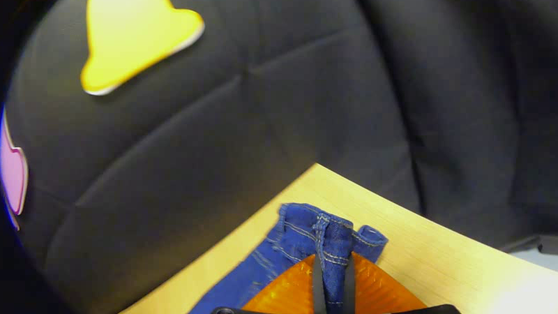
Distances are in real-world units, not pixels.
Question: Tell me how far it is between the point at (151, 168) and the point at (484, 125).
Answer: 0.560 m

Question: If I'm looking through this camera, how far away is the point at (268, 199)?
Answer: 0.372 m

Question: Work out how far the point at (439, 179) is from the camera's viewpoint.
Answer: 0.423 m

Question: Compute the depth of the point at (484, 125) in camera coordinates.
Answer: 0.285 m

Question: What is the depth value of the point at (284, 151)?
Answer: 0.358 m

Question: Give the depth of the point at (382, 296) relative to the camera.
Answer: 0.071 m

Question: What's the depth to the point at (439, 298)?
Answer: 0.132 m

